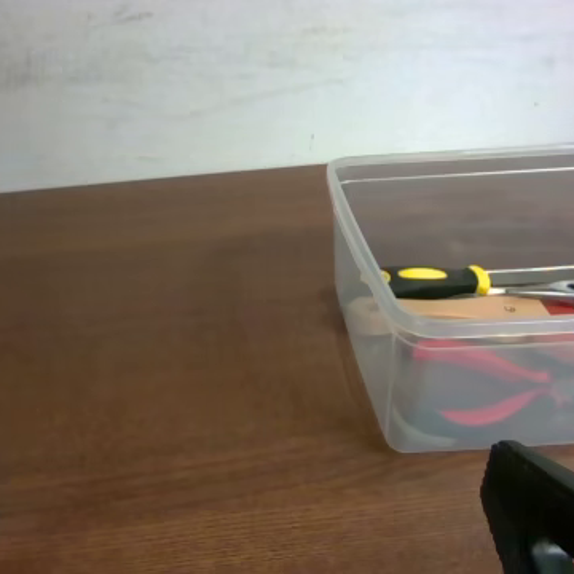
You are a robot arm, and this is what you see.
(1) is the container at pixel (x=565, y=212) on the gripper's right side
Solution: yes
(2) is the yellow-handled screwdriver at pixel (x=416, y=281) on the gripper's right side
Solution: yes
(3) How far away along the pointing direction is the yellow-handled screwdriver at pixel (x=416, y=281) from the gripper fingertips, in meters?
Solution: 0.260 m
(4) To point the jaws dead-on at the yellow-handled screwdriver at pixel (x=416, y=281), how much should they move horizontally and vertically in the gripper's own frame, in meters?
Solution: right by 0.123 m / down by 0.084 m
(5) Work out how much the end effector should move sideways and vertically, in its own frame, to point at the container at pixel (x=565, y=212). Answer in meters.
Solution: right by 0.239 m / down by 0.045 m
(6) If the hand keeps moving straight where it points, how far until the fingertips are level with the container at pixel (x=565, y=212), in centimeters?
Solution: 29.8 cm
